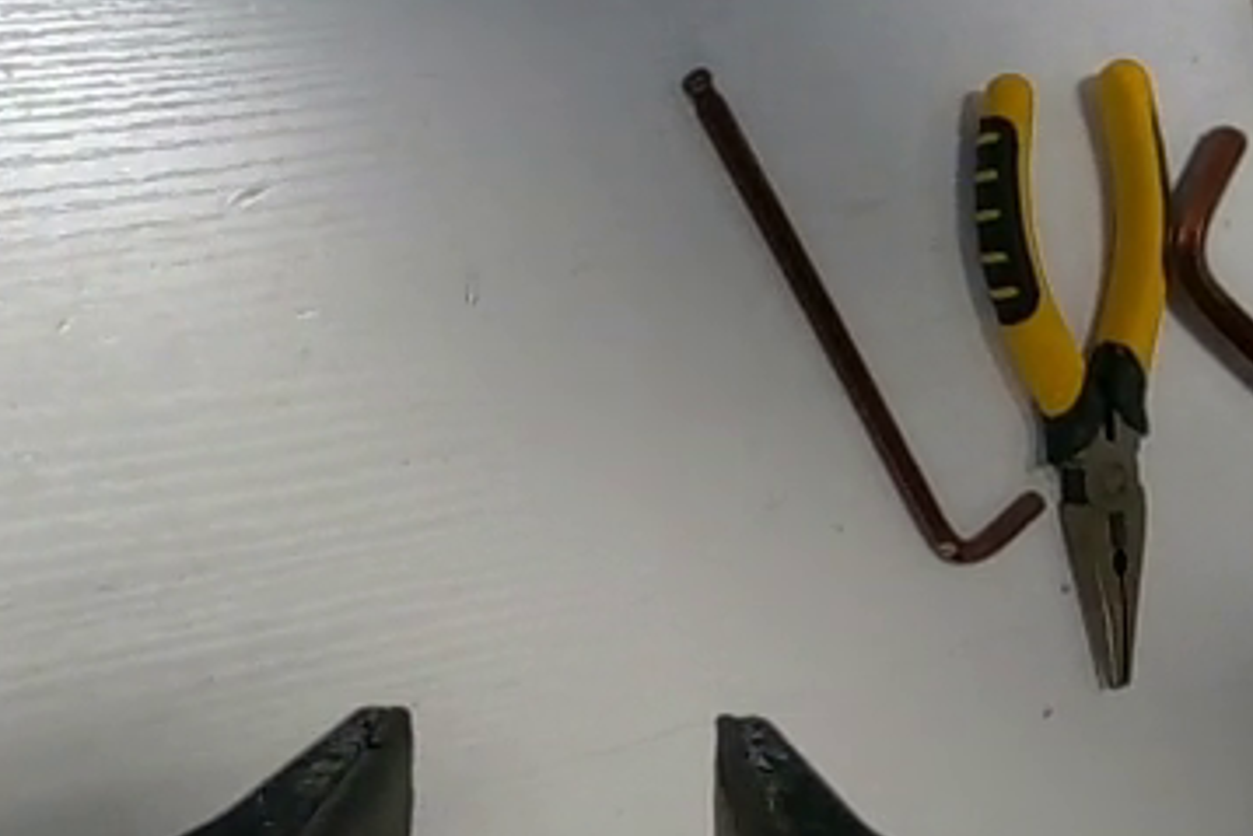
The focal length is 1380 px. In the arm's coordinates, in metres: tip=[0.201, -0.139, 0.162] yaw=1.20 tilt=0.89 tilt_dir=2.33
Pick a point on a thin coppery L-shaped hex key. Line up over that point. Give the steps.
Thin coppery L-shaped hex key: at (715, 113)
Spot straight below the gripper: (247, 600)
Error right in the picture ≈ 0.107 m
Error up in the picture ≈ 0.107 m
Picture right, in the arm's axes = (cos(yaw), sin(yaw)) = (cos(1.20), sin(1.20)) = (0.362, 0.932)
Picture up, in the arm's axes = (-sin(yaw), cos(yaw)) = (-0.932, 0.362)
Move = error right * picture right + error up * picture up = 0.107 * (0.362, 0.932) + 0.107 * (-0.932, 0.362) = (-0.061, 0.138) m
New position = tip + move = (0.201, -0.139) + (-0.061, 0.138) = (0.140, -0.001) m
Length of the move = sqrt((-0.061)^2 + 0.138^2) = 0.151 m
Already lined up (within 0.02 m)? 0.151 >= 0.02, so no
